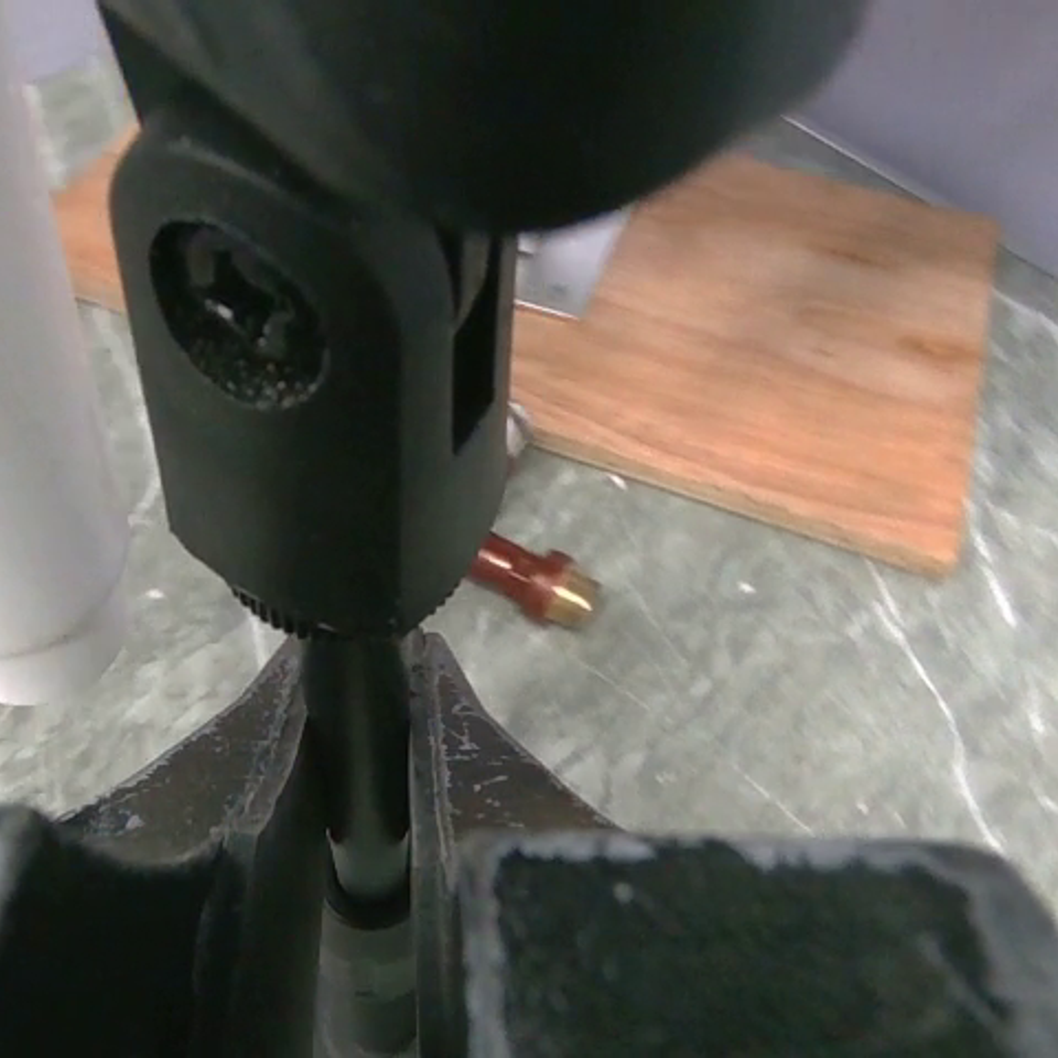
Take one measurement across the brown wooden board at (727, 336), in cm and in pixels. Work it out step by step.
True span ≈ 16.6 cm
Opposite edges: (592, 302), (974, 400)
Apparent span = √((974 - 592)² + (400 - 302)²) = 394 px
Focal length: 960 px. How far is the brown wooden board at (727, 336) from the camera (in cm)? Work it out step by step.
Distance = focal length × true span / apparent span = 960 × 16.6 / 394 = 40.4 cm
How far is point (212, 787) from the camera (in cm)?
8.4
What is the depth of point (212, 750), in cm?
9.3
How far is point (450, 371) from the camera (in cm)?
6.5
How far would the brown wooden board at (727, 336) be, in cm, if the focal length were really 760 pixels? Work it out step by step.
Distance = focal length × true span / apparent span = 760 × 16.6 / 394 = 32.0 cm
